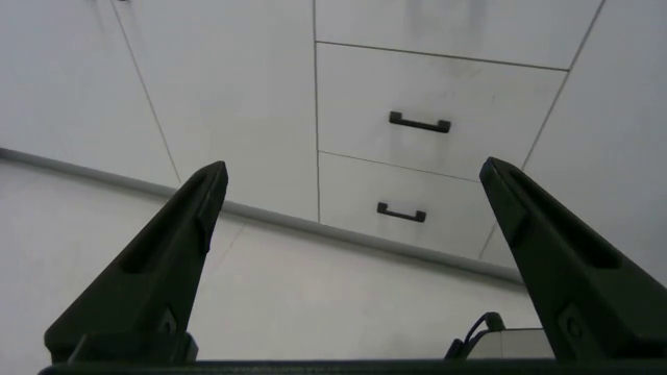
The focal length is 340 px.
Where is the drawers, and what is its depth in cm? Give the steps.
Location: (438, 115)
Edges: (318, 102), (538, 128)
Apparent size = √((538 - 318)² + (128 - 102)²) = 222 px
Real size ≈ 36.2 cm
Distance = focal length × real size / apparent size = 340 × 36.2 / 222 = 55.4 cm
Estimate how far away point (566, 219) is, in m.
0.095
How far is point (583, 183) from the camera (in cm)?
56.9
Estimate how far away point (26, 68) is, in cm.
79.0
